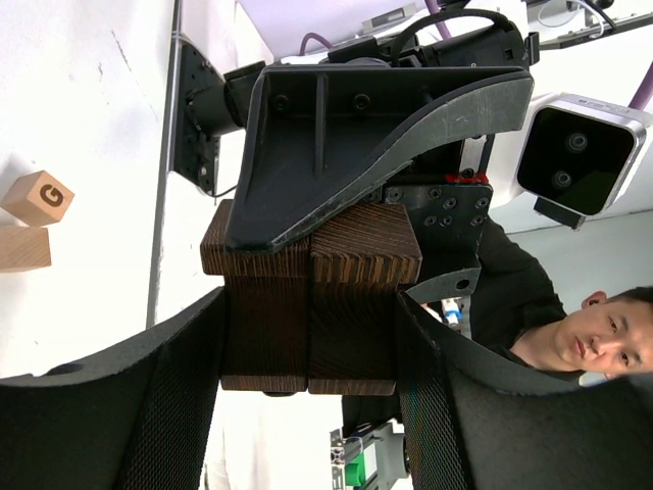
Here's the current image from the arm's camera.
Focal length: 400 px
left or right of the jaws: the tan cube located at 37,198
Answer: left
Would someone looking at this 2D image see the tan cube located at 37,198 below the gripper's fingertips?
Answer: no
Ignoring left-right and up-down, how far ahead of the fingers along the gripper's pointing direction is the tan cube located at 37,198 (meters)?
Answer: approx. 0.130 m
